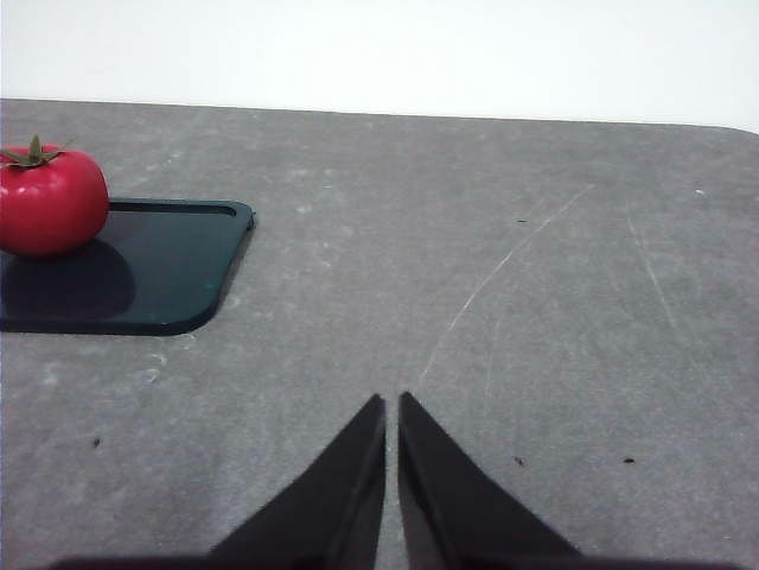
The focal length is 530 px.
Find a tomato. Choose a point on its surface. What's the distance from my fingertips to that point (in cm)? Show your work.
Where the fingertips would meet: pixel (393, 411), depth ≈ 12.3 cm
Tomato: pixel (51, 202), depth ≈ 33.3 cm
Forward = object depth - fingertip depth = 33.3 - 12.3 = 21.0 cm
Right of the fingertips ≈ -21.0 cm
Down from the fingertips ≈ -8.0 cm
Straight-line distance = √(forward² + right² + down²) = √(21.0² + (-21.0)² + (-8.0)²) = 30.8 cm
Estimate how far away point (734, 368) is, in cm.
31.2
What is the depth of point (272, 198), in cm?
47.0
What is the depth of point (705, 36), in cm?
64.4
